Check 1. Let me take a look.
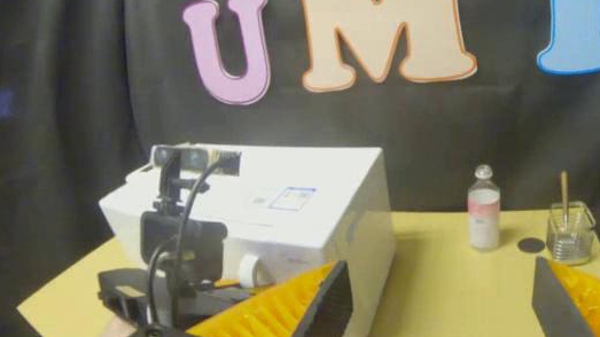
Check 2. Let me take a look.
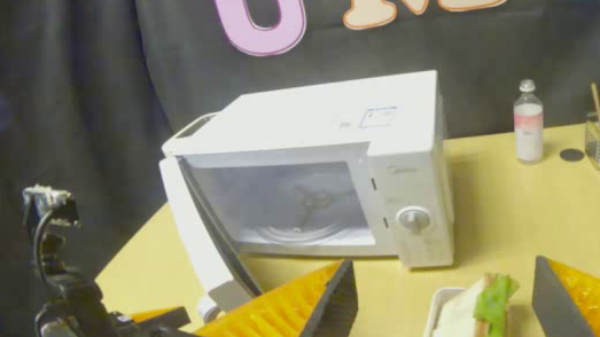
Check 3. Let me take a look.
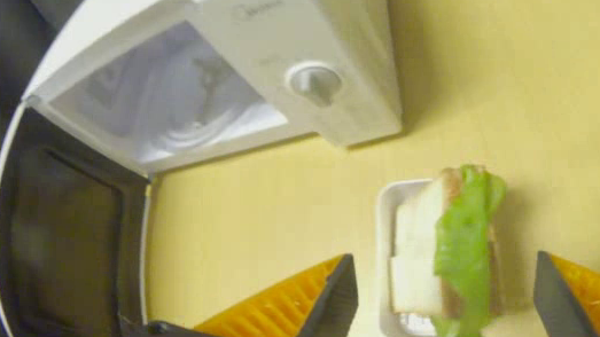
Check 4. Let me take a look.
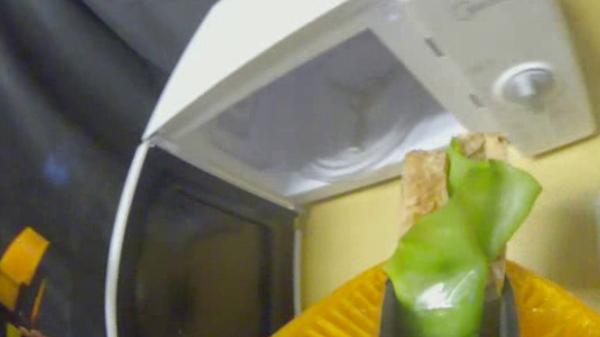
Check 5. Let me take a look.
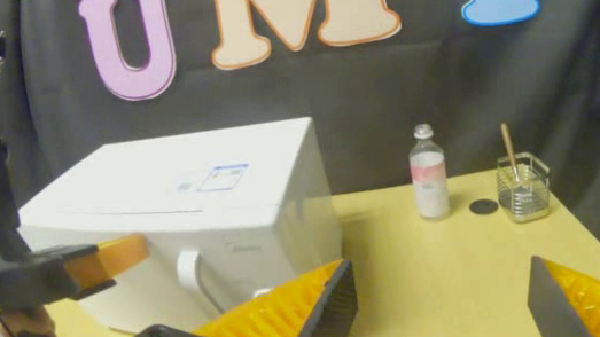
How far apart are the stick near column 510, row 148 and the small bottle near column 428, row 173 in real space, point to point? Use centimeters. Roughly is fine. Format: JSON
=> {"result_cm": 16}
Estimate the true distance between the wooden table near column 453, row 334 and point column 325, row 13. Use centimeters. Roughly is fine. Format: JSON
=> {"result_cm": 61}
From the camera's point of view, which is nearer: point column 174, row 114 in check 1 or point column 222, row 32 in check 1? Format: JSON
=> {"result": "point column 222, row 32 in check 1"}
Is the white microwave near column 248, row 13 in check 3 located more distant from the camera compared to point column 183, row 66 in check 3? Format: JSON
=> {"result": false}
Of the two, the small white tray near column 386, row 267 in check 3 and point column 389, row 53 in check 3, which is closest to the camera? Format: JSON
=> {"result": "small white tray near column 386, row 267 in check 3"}
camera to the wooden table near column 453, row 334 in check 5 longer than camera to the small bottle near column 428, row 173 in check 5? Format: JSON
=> {"result": false}
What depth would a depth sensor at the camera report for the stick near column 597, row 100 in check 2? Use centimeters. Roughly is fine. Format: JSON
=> {"result_cm": 56}
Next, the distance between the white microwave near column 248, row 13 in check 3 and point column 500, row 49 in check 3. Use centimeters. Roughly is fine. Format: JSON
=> {"result_cm": 30}
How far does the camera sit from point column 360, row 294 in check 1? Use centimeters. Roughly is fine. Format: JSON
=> {"result_cm": 50}
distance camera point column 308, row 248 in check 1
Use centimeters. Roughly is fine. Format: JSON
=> {"result_cm": 40}
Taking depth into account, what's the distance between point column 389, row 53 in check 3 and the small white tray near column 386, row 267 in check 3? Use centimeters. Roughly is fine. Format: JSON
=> {"result_cm": 25}
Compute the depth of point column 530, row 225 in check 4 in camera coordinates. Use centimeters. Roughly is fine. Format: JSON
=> {"result_cm": 29}
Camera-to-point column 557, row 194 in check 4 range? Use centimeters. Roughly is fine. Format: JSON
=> {"result_cm": 28}
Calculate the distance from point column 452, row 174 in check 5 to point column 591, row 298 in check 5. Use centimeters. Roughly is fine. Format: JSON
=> {"result_cm": 70}
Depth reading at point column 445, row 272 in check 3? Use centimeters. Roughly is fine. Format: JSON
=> {"result_cm": 19}
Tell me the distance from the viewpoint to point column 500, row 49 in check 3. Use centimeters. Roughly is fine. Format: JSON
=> {"result_cm": 36}
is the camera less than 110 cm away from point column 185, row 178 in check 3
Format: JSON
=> {"result": true}
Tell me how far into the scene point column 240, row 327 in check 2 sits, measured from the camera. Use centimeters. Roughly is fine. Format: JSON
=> {"result_cm": 11}
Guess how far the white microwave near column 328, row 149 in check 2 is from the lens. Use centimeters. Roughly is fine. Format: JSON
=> {"result_cm": 48}
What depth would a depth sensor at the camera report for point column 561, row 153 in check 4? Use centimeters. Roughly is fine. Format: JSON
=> {"result_cm": 29}
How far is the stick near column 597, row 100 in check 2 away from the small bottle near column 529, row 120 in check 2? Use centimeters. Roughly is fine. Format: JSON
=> {"result_cm": 17}
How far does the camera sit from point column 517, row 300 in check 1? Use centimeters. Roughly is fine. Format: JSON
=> {"result_cm": 49}
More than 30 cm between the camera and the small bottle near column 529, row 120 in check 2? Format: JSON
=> {"result": true}
